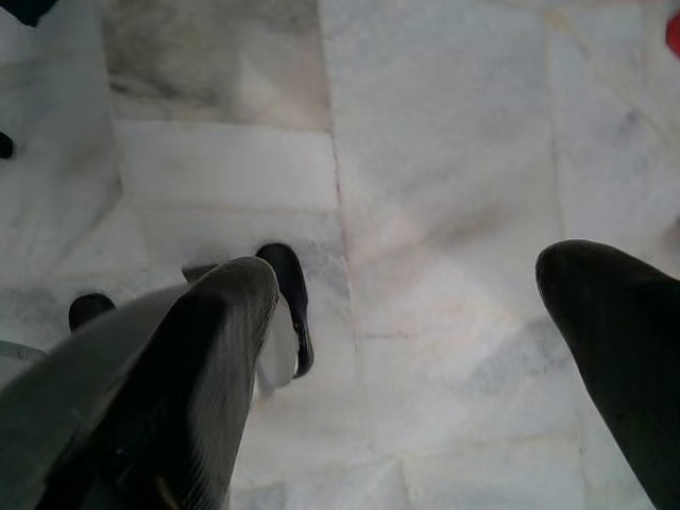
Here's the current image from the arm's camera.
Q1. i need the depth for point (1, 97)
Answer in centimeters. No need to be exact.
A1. 58 centimeters

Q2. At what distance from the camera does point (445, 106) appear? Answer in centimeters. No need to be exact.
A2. 61 centimeters

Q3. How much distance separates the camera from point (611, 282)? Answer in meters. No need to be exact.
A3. 0.08 meters

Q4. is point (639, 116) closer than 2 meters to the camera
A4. yes

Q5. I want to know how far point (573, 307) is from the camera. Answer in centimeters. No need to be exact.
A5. 9 centimeters

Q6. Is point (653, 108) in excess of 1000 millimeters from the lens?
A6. no

